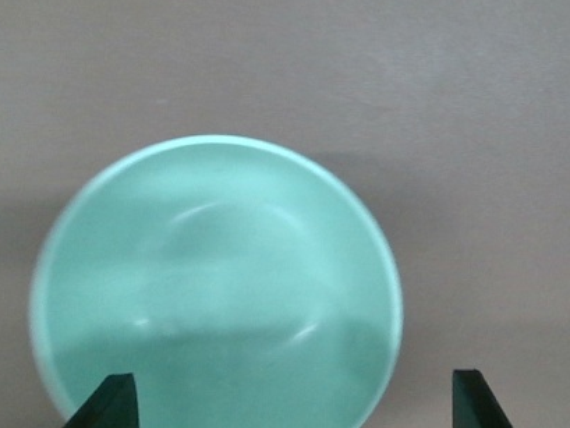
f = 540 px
With the surface at x=208, y=145 set to zero depth, the green bowl seen at x=216, y=310 sits at four centimetres.
The distance of the surface at x=289, y=169 from the green bowl seen at x=216, y=310 is about seven centimetres.
The distance between the lens and the surface at x=289, y=169 is twenty-one centimetres.
